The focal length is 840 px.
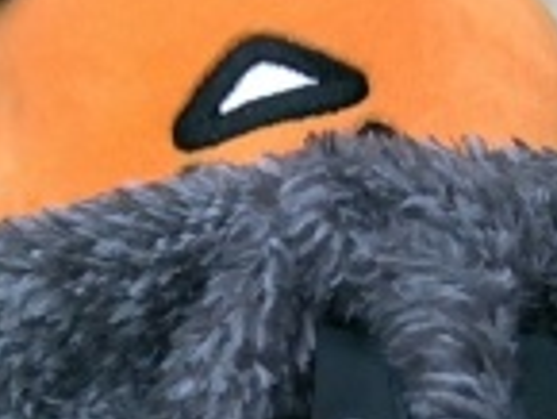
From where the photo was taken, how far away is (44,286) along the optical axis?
3.51 inches

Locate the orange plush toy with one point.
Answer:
(255, 40)

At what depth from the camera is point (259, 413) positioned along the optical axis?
8.7 cm

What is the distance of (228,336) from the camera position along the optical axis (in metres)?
0.090

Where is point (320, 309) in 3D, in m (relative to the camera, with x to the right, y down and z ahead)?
(0.005, 0.011, 0.091)

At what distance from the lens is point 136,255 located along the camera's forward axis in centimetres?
9.0

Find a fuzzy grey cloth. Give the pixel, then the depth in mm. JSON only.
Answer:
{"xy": [163, 370], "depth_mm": 92}

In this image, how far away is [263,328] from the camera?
0.292 ft

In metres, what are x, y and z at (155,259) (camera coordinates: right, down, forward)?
(-0.013, 0.006, 0.090)

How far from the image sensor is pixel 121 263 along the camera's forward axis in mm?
90

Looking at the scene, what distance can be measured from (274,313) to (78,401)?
0.075ft

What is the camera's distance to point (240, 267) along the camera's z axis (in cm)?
9.1

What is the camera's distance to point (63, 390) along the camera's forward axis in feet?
0.292
